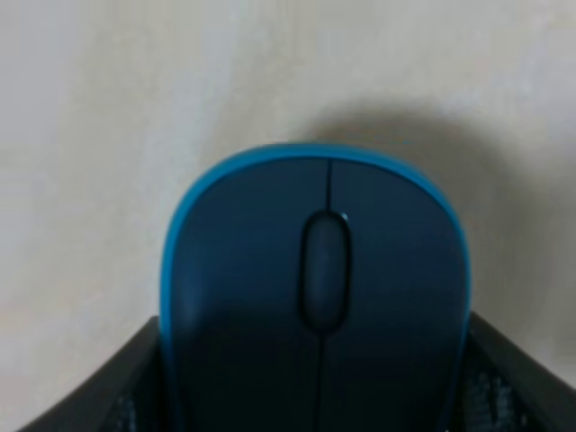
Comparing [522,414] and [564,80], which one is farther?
[564,80]

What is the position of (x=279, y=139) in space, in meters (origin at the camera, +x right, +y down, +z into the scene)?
(-0.002, -0.019, 0.132)

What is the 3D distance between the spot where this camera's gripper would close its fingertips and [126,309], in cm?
5.7

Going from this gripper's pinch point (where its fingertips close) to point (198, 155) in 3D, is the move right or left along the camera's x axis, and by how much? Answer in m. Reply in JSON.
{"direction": "left", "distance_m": 0.026}

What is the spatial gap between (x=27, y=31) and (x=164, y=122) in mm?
36

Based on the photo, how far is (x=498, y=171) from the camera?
0.437ft

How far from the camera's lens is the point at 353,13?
12.2cm

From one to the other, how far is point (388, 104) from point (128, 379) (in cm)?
8.2

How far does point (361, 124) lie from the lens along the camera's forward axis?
0.427 ft

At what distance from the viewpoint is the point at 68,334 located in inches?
5.97

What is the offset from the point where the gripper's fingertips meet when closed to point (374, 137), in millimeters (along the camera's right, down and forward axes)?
(17, -50, 11)

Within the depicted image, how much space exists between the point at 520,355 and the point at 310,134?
0.218ft

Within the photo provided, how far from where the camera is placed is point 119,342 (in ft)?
0.492

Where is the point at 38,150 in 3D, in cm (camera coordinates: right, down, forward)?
(-6.1, -1.7, 13.4)

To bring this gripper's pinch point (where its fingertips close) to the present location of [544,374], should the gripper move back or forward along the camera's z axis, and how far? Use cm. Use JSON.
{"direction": "back", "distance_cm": 2.0}

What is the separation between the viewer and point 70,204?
5.47 inches

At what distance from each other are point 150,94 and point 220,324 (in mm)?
59

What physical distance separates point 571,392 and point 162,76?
10.6cm

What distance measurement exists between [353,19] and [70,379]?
93 mm

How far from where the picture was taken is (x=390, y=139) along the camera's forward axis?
13.1 centimetres

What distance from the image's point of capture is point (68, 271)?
0.476ft

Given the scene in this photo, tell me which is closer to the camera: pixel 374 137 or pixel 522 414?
pixel 522 414

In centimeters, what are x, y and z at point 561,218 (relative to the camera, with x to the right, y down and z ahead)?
(6.8, 0.0, 13.7)

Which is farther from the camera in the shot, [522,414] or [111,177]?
[111,177]

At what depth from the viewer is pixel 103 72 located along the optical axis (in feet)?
0.419
